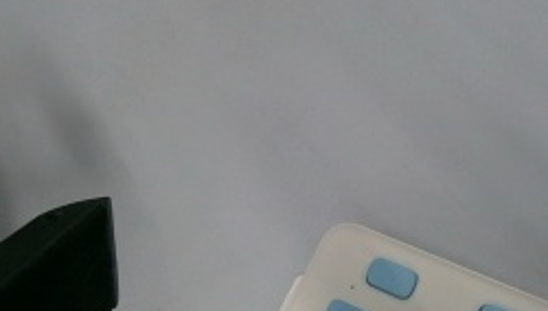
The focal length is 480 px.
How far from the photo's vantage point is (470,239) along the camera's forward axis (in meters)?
0.207

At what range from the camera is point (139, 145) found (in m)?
0.283

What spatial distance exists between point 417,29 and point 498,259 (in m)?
0.139

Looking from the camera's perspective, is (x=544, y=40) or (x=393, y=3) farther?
(x=393, y=3)

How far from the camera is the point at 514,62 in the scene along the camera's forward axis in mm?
247

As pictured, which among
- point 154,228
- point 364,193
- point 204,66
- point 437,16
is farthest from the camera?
point 204,66

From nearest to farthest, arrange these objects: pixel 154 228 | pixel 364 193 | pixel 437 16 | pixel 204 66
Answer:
pixel 364 193 → pixel 154 228 → pixel 437 16 → pixel 204 66

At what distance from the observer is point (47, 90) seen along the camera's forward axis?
0.328 meters

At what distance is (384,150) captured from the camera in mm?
241

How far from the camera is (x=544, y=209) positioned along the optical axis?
20.5cm

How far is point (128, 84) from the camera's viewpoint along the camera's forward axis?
12.25 inches

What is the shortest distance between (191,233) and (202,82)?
0.098 meters

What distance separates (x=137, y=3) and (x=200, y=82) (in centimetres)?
9.9

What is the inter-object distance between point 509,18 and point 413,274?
0.166m

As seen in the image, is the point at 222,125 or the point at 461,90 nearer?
the point at 461,90

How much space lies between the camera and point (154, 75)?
1.013ft

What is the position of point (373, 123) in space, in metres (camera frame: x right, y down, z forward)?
(0.053, -0.017, 0.250)

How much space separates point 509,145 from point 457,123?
27 mm

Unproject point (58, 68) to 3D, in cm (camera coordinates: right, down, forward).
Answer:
(-14.8, -5.9, 33.7)

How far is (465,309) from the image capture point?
0.549 ft

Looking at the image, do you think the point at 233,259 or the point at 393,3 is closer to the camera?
the point at 233,259

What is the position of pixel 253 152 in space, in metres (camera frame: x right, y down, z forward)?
(-0.011, -0.002, 0.260)

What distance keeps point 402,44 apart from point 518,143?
8.6 centimetres
